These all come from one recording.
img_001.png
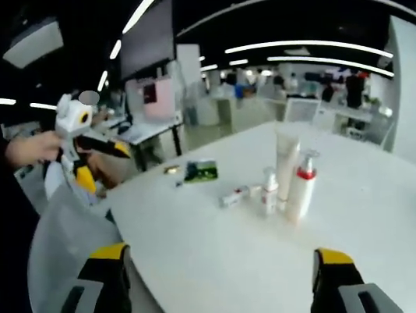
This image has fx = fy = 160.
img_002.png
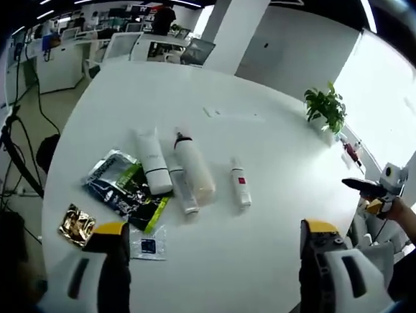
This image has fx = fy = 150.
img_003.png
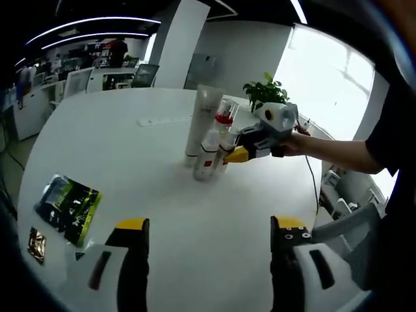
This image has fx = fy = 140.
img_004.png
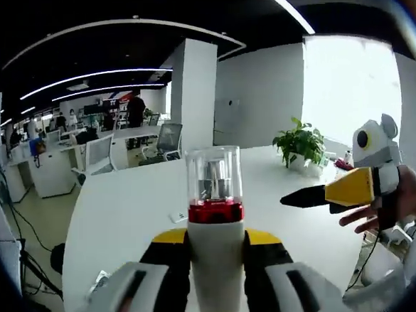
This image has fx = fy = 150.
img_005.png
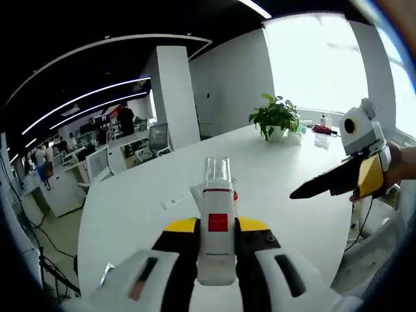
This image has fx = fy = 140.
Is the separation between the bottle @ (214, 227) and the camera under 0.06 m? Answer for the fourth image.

nope

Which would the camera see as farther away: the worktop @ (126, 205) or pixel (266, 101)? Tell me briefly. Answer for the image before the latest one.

I think pixel (266, 101).

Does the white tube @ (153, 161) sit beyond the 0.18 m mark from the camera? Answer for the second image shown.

yep

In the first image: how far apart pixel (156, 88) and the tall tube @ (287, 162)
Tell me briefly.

I'd say 0.797 m.

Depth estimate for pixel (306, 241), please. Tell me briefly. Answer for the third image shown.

Roughly 0.059 m from the viewpoint.

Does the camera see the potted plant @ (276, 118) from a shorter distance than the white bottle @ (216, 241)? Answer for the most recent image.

nope

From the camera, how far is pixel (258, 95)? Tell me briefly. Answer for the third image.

Roughly 0.899 m from the viewpoint.

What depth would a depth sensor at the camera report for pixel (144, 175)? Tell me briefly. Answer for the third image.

0.264 m from the camera.

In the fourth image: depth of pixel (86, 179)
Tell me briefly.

Approximately 0.732 m.

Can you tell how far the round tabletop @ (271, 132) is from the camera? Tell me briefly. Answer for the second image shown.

The depth is 0.559 m.

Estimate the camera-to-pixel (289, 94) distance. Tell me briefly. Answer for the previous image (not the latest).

Close to 2.204 m.

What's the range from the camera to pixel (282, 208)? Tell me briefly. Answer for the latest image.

It's about 0.383 m away.

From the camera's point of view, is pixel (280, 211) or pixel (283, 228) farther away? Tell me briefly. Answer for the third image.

Pixel (280, 211) is further away.

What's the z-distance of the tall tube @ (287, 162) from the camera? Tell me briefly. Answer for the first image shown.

0.314 m.

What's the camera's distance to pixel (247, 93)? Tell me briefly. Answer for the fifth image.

Roughly 2.528 m from the viewpoint.

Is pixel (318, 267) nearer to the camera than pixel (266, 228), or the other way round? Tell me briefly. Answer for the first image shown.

I'd say pixel (318, 267).

